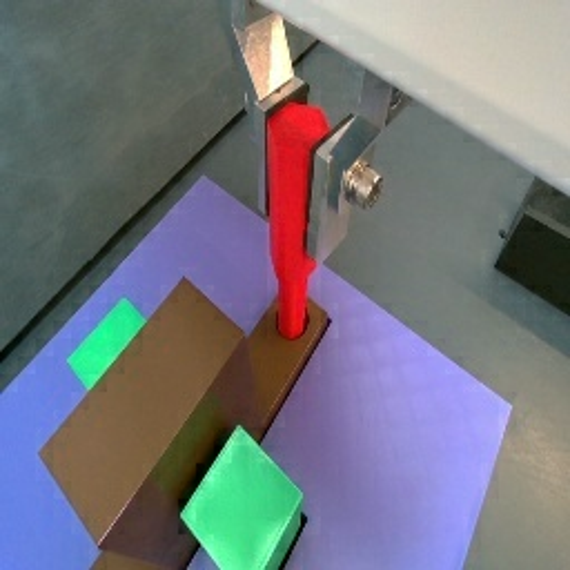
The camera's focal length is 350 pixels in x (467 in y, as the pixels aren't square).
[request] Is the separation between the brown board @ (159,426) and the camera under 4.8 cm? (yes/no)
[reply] No.
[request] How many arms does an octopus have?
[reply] Eight arms
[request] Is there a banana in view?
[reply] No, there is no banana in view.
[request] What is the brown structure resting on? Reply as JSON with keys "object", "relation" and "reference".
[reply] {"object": "brown structure", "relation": "on", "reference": "purple sheet"}
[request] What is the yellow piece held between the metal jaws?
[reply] The piece held between the metal jaws is red, not yellow.
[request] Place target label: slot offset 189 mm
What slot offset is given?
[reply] The slot offset given is 189 mm.
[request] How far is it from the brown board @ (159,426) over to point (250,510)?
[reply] 3.9 cm.
